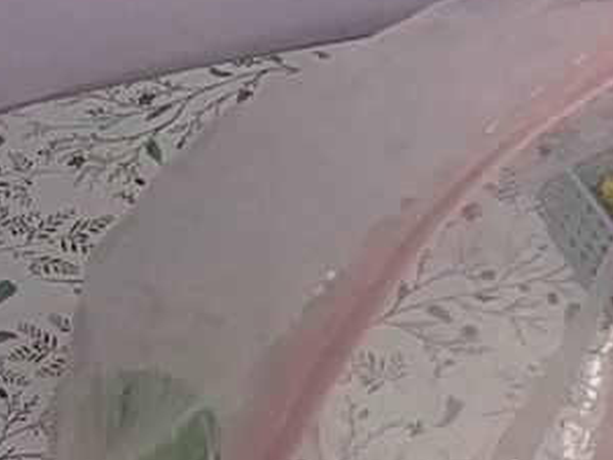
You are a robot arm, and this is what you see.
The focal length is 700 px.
### How far away from the viewer does pixel (295,5) sit?
[A] 66 cm [B] 128 cm
A

### How far away from the viewer does pixel (23,328) sit?
[A] 20 cm [B] 32 cm [C] 81 cm [D] 51 cm
D

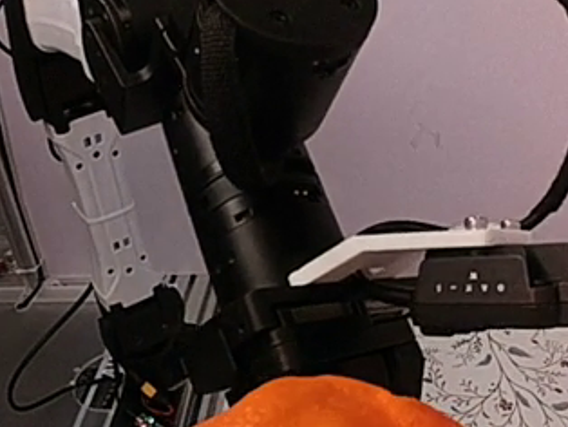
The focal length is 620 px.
### How far away from the viewer does pixel (73,303) sit?
[A] 85 cm [B] 55 cm
A

### How far away from the viewer does pixel (227,147) sit?
[A] 73 cm [B] 40 cm [C] 22 cm [D] 133 cm
C

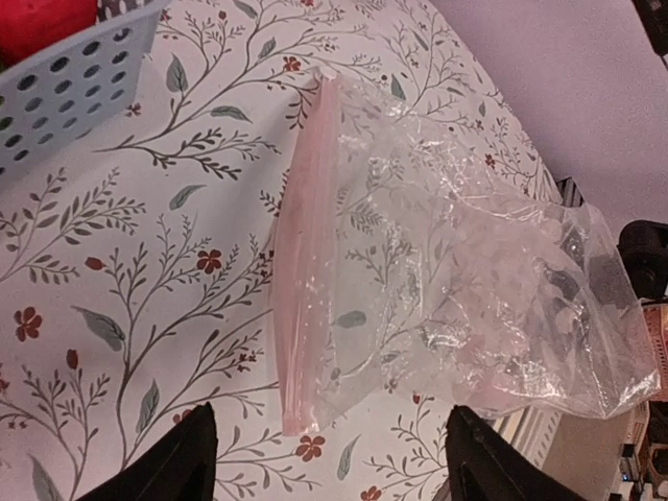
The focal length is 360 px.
### How far away from the viewer does pixel (341,144) sit?
[A] 25 cm [B] 13 cm [C] 3 cm [D] 6 cm
A

### How far away from the viewer does pixel (259,310) sit?
[A] 19 cm [B] 10 cm
A

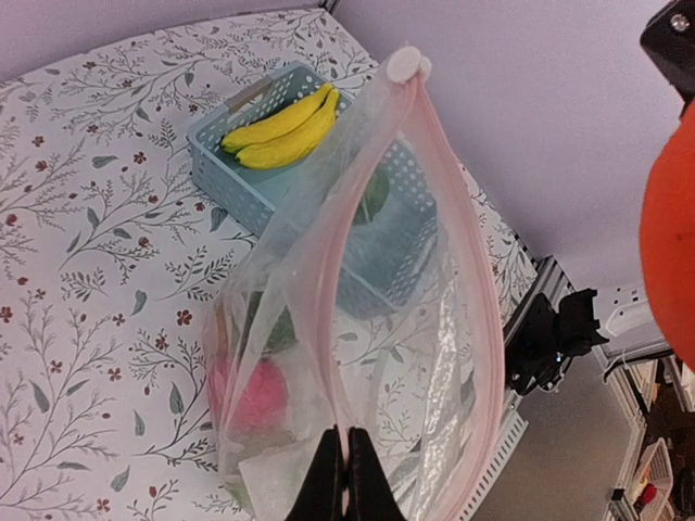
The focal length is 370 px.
### How far away from the viewer does pixel (307,53) sit?
[A] 15 cm [B] 117 cm [C] 29 cm [D] 59 cm
D

### How far away from the viewer does pixel (204,270) sit?
[A] 38 cm [B] 75 cm
A

